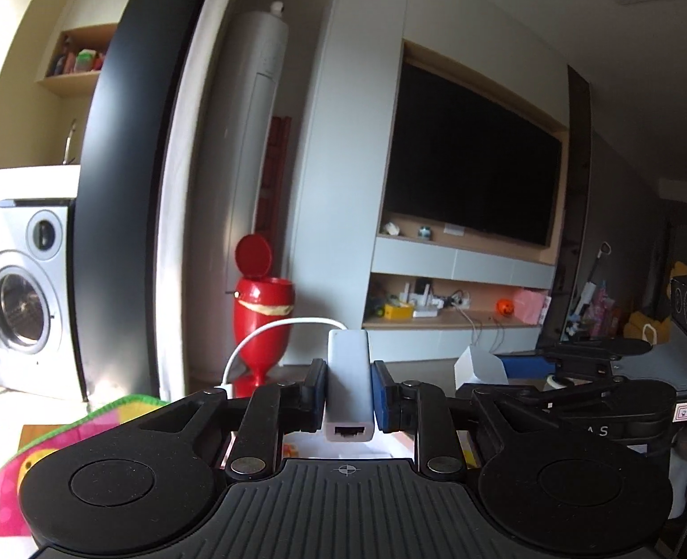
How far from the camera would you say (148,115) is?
3.001 ft

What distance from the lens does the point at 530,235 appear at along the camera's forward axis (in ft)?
7.612

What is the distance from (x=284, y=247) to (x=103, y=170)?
102.6 cm

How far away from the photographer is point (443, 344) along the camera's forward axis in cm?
210.8

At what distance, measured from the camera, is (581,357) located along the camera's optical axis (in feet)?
0.619

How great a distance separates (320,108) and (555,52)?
7.702 ft

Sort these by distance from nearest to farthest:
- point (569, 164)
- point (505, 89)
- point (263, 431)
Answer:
point (263, 431) < point (505, 89) < point (569, 164)

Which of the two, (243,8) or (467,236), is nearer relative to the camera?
(243,8)

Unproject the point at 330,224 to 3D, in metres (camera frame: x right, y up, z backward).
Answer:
(-0.065, 0.279, -1.691)

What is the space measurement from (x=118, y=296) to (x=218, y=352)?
21.72 inches

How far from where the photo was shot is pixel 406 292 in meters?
2.252

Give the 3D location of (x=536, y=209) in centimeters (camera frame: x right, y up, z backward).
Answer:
(153.0, 56.2, -228.8)

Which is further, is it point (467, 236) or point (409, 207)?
point (467, 236)

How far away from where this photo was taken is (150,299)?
1.063 meters

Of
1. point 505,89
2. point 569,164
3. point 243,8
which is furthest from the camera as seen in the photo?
point 569,164

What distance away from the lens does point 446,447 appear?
6.5 centimetres

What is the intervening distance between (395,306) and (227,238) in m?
1.192

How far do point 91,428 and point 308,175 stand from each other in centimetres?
148.1

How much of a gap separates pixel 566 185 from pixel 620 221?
1.378m

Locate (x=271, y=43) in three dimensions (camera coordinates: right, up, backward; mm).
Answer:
(-326, 1074, -1216)

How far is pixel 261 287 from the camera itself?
1.233 m

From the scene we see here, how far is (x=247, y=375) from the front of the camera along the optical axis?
146.9 cm

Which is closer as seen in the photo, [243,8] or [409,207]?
[243,8]
